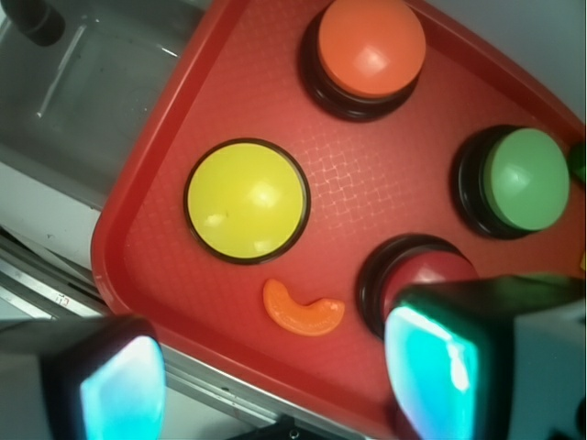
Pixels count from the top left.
> Estimate the distance from the camera to pixel (x=299, y=72).
21.2cm
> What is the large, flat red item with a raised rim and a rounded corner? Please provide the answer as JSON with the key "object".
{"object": "tray"}
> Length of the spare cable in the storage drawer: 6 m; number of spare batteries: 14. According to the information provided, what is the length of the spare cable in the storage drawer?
The spare cable in the storage drawer is 6 m long.
> Looking at this photo, what's the depth of pixel (x=445, y=199)?
22.1cm
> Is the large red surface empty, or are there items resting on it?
The large red surface has several items resting on it.
> Report the depth value at the yellow button @ (x=246, y=199).
17.7cm
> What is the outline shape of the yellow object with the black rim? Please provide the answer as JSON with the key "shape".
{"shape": "circle"}
